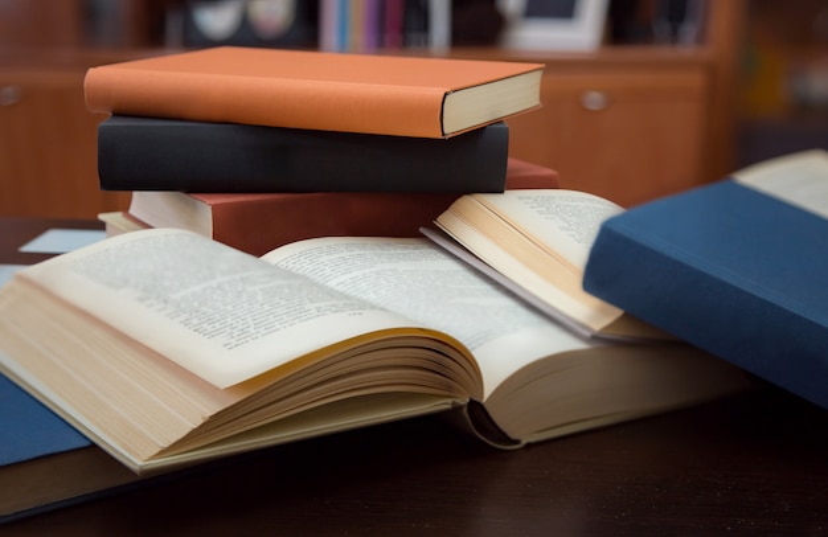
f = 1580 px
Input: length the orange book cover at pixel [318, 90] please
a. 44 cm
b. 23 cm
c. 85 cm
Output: b
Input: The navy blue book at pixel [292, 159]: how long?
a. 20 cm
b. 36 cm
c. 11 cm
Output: a
